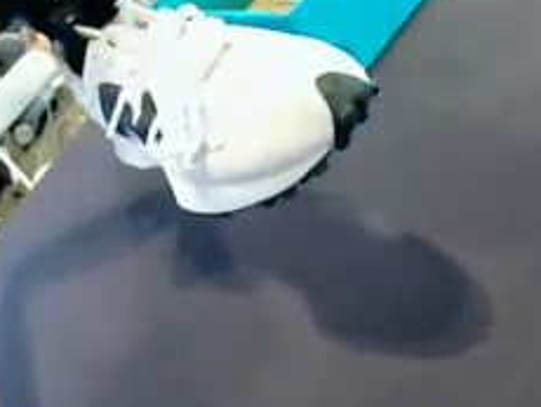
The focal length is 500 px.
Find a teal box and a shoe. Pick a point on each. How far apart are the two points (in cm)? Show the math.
Teal box: at (361, 5), depth ≈ 52.7 cm
Shoe: at (229, 107), depth ≈ 24.2 cm
Offset in the image plane ≈ 28.1 cm
Depth offset = 52.7 - 24.2 = 28.5 cm
Straight-line distance = √(offset in the image plane² + depth offset²) = √(28.1² + 28.5²) = 40.0 cm
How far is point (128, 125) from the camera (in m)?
0.32
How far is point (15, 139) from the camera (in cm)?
344.6
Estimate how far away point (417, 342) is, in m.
0.39
